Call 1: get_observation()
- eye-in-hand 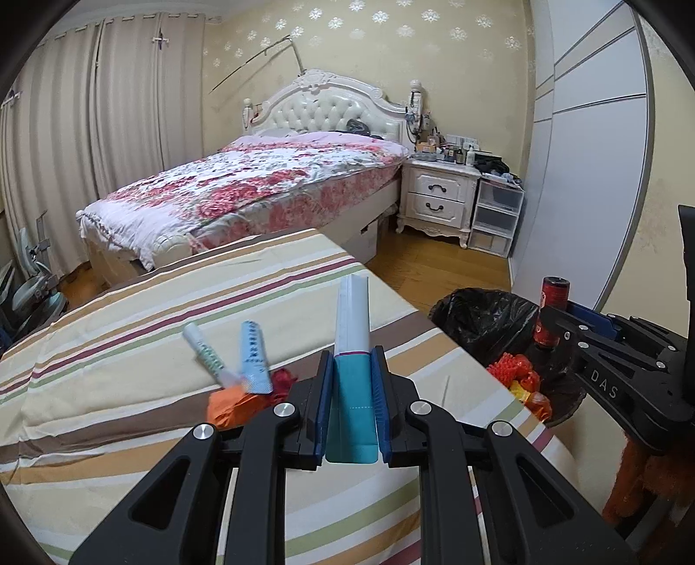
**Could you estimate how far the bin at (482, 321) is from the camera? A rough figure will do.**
17 inches

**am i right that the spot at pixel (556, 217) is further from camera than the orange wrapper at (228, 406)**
yes

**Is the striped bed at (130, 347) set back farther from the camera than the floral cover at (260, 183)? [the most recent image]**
no

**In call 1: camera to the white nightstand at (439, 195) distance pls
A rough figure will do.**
65 inches

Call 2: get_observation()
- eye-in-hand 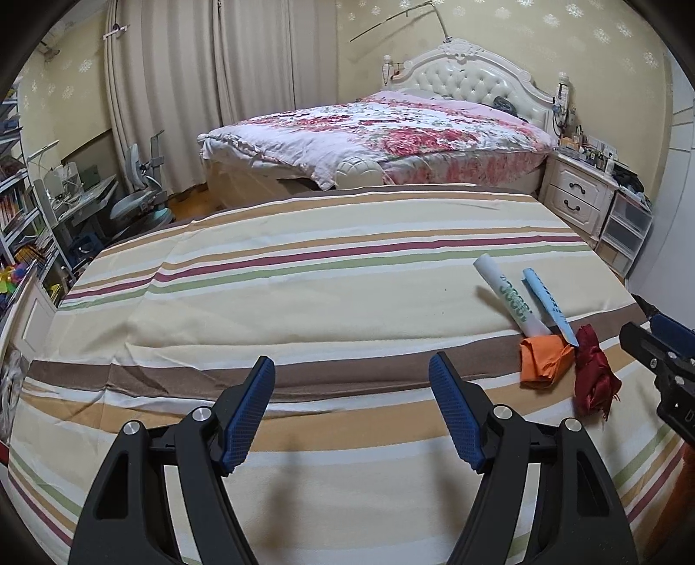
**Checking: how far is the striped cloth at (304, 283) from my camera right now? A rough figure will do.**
9 inches

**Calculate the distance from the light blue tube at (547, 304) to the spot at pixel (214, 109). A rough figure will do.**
110 inches

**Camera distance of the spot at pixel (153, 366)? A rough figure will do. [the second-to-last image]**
8 inches

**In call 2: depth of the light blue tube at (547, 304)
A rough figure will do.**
7 inches

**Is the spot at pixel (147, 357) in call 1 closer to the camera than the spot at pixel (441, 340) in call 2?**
no

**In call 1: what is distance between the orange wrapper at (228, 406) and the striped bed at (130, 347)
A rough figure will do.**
7 inches

